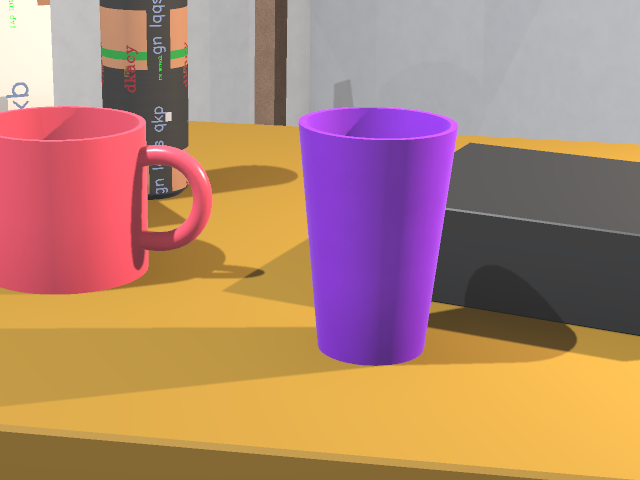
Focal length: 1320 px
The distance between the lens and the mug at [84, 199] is 63.8 cm.
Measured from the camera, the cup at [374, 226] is 54.4 cm away.
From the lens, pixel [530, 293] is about 62.6 cm away.
